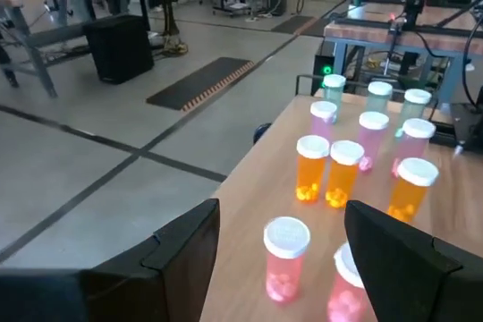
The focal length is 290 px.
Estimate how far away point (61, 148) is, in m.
2.023
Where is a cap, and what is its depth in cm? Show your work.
Position in the image: (346, 151)
Edge pixels: (330, 152), (363, 152)
Apparent size = 363 − 330 = 33 px
Physical size ≈ 2.7 cm
Depth = focal length × physical size / apparent size = 290 × 2.7 / 33 = 23.7 cm
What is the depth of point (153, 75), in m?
3.106
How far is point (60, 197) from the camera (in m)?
1.642
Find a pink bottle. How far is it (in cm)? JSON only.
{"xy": [287, 232], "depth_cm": 16.9}
